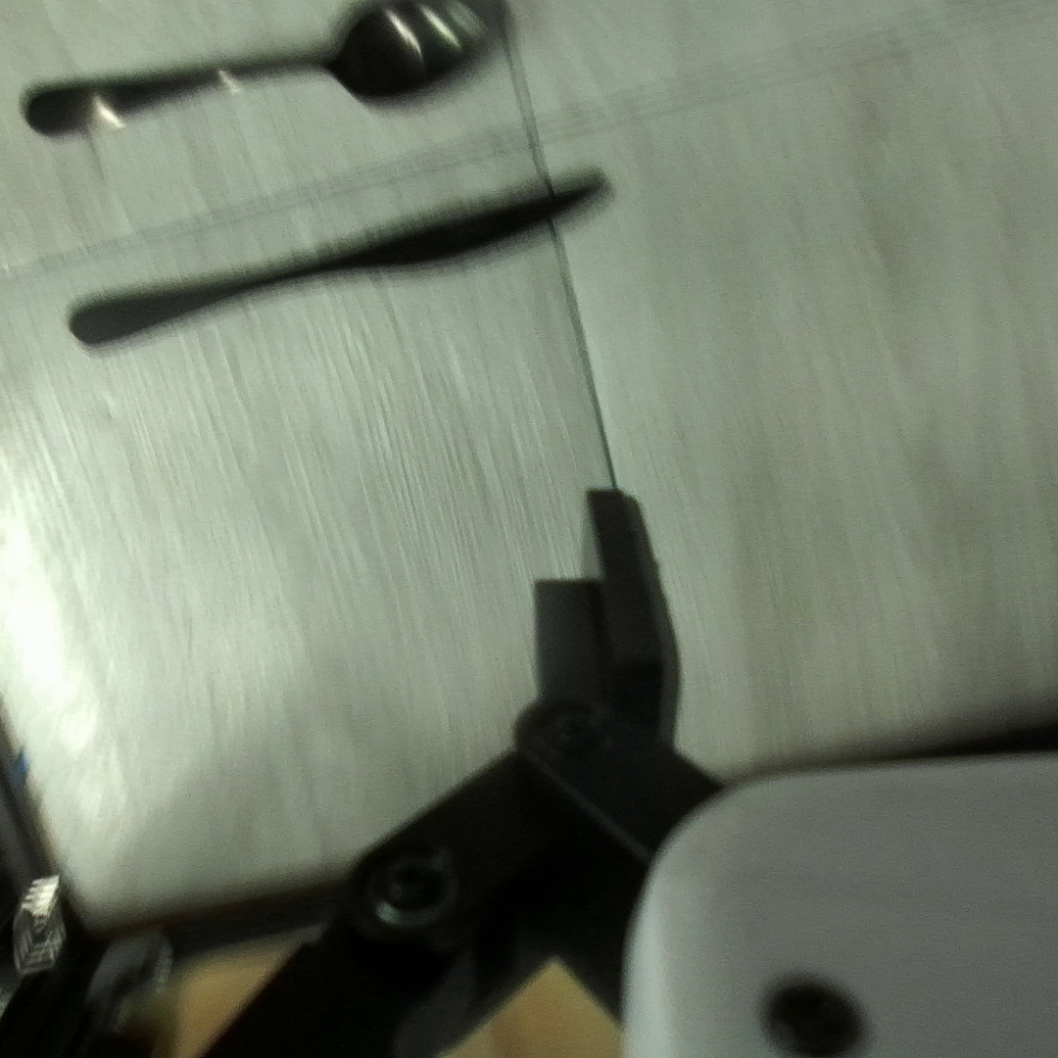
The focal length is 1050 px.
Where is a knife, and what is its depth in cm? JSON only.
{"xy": [114, 317], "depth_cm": 48.6}
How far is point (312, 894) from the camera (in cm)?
57.9
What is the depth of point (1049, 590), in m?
0.524
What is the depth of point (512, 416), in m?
0.499
